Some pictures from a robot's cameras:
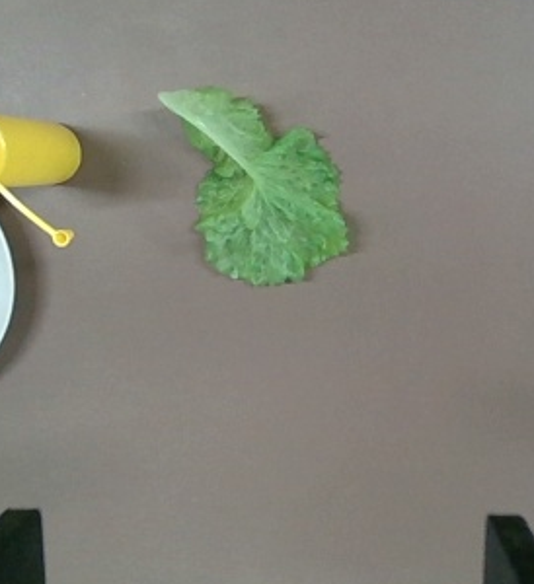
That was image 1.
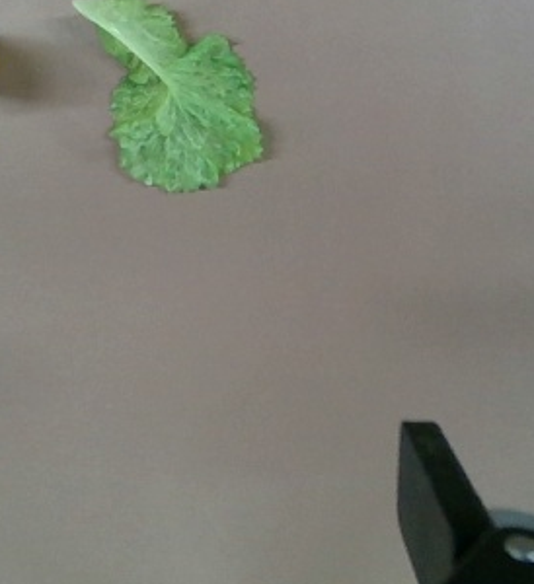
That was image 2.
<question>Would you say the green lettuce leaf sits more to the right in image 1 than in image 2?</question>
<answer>yes</answer>
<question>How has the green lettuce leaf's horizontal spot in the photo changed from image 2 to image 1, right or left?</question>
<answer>right</answer>
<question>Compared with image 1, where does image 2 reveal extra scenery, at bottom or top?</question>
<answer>bottom</answer>
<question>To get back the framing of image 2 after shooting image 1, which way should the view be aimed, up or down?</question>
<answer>down</answer>
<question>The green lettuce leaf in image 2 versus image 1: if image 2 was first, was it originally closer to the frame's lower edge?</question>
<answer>no</answer>
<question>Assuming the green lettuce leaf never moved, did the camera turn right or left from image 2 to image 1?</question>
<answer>left</answer>
